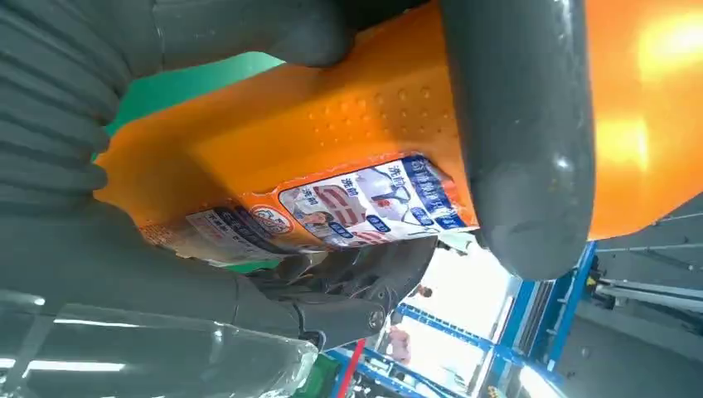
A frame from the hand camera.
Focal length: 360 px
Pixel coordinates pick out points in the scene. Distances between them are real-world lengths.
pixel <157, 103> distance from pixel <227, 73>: 4 inches
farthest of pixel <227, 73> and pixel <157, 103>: Pixel <227, 73>
